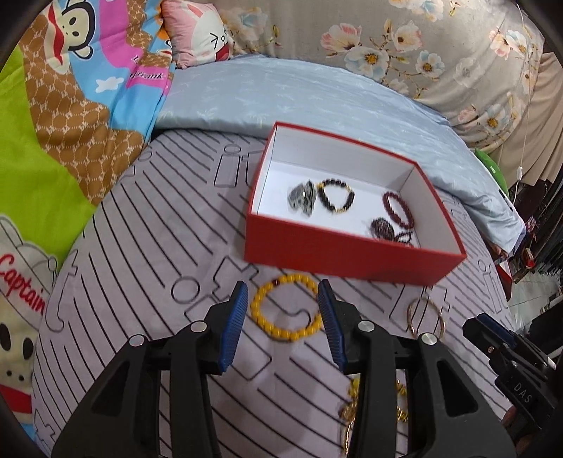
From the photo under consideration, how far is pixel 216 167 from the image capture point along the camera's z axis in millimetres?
281

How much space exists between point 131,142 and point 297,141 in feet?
0.885

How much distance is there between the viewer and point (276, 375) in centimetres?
13.9

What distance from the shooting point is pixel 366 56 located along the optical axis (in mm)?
745

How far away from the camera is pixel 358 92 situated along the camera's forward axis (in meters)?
0.684

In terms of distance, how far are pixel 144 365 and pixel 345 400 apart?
157 mm

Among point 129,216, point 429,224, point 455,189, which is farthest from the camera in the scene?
point 455,189

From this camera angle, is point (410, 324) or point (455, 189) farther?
point (455, 189)

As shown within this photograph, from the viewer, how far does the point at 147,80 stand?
326mm

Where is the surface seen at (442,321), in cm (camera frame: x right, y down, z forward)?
(18.9, 10.9, 18.5)

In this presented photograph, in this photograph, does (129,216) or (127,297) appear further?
(129,216)

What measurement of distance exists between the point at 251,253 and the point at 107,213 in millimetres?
186

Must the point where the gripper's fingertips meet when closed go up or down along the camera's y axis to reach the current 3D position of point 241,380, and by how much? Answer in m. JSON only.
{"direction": "down", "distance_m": 0.079}

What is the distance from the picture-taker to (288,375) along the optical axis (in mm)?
141

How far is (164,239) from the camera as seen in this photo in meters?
0.195

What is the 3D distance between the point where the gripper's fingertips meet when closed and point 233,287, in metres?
0.068

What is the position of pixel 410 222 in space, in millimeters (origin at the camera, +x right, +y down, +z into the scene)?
(188, -9, 277)

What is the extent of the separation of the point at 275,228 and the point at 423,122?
3.108 ft

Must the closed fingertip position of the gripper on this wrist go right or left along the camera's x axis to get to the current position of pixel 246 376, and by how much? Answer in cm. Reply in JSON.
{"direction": "left", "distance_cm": 2.6}

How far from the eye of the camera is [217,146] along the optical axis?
1.032 feet

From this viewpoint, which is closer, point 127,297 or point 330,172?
point 127,297

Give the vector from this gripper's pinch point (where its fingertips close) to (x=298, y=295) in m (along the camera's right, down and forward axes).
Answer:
(0.016, 0.024, 0.057)

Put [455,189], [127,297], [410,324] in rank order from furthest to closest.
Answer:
1. [455,189]
2. [410,324]
3. [127,297]

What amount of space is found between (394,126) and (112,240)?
2.128 feet

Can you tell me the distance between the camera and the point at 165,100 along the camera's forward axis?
340 millimetres

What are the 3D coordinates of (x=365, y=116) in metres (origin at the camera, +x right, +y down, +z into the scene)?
(0.211, -0.282, 0.464)

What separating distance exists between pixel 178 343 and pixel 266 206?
0.197 meters
